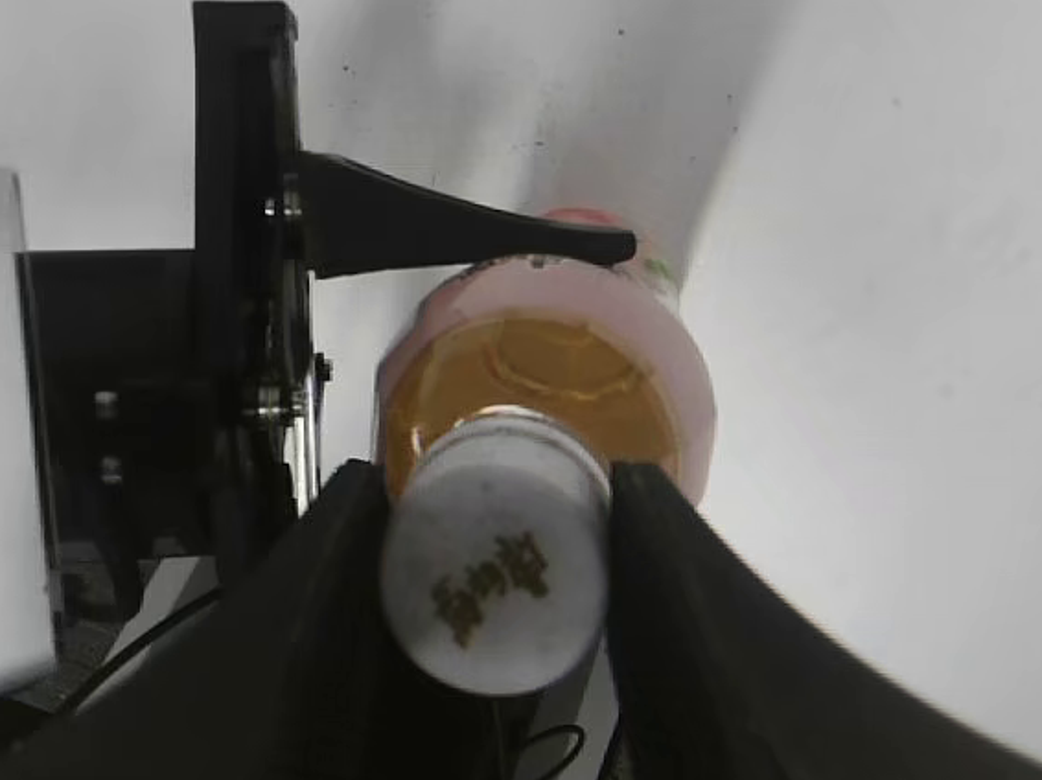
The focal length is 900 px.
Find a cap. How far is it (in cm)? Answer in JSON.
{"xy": [496, 580], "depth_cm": 10.9}
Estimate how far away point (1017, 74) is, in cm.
28.7
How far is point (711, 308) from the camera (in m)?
0.317
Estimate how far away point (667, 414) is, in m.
0.147
